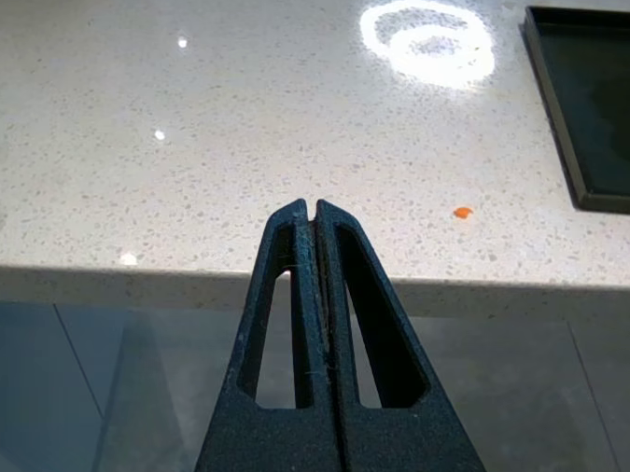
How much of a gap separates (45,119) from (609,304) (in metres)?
0.401

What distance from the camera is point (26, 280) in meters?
0.350

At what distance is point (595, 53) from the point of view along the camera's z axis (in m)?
0.528

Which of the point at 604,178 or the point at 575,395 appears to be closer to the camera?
the point at 604,178

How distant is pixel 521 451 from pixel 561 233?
0.803 meters

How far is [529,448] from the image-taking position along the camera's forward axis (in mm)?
1075

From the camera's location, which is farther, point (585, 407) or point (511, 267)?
point (585, 407)

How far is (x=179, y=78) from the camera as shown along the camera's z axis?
0.485 meters

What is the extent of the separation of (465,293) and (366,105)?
17.9cm

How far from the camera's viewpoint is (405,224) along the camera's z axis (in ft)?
1.268

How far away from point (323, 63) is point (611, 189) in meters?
0.237

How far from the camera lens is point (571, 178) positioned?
1.361 ft

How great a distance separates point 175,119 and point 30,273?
0.163 meters

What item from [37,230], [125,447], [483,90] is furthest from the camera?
[125,447]

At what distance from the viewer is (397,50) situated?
0.529m

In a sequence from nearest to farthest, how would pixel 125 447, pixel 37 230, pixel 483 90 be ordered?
pixel 37 230
pixel 483 90
pixel 125 447

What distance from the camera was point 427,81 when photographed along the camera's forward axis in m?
0.497

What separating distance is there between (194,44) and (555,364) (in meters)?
0.961

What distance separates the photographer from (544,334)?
1.236 metres

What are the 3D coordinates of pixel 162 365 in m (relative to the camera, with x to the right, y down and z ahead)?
(-0.285, 0.242, 1.107)

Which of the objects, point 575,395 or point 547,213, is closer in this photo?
point 547,213

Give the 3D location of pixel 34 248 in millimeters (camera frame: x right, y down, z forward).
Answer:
(-170, 8, 352)

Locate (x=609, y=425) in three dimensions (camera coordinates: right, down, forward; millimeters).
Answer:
(519, 338, 1113)
